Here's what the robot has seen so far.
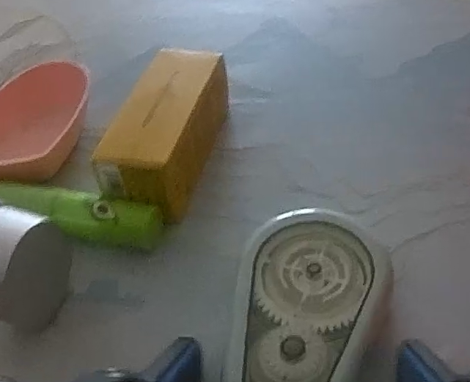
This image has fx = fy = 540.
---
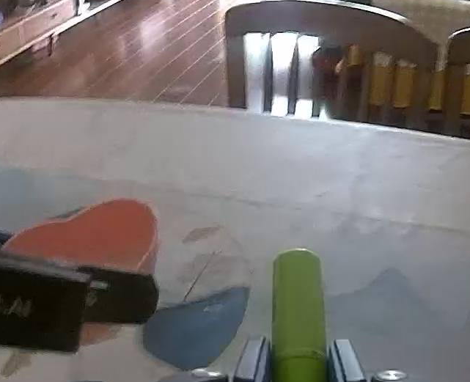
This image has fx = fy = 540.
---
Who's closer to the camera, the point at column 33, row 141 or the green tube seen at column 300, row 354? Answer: The green tube seen at column 300, row 354 is closer to the camera.
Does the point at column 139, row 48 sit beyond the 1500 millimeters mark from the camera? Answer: Yes
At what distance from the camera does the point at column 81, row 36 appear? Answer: That's 3596 millimeters.
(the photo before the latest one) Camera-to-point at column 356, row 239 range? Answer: 169 millimeters.
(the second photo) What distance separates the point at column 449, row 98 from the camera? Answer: 967 millimeters or so.
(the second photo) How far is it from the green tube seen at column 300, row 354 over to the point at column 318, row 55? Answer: Somewhere around 2338 millimeters.
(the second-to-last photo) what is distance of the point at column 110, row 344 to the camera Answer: Estimated at 173 millimeters.
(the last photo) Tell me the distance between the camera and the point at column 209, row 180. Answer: Somewhere near 553 millimeters.
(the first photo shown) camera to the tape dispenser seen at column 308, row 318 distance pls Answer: About 154 millimeters from the camera.
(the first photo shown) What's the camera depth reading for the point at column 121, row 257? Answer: Depth: 197 millimeters.
